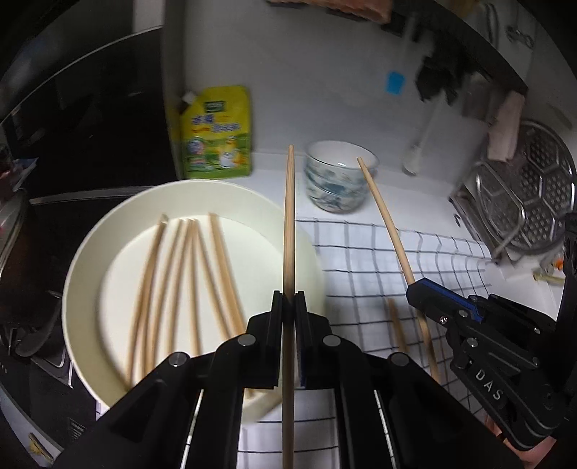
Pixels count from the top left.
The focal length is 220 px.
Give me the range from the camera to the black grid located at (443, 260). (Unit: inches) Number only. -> 13.5
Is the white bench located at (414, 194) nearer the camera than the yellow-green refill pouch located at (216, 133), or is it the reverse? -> yellow-green refill pouch
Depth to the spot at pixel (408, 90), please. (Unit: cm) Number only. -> 29.7
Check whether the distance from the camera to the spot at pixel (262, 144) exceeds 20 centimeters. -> Yes.
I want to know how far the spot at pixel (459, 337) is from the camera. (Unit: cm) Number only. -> 8.5
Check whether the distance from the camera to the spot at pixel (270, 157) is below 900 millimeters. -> Yes.
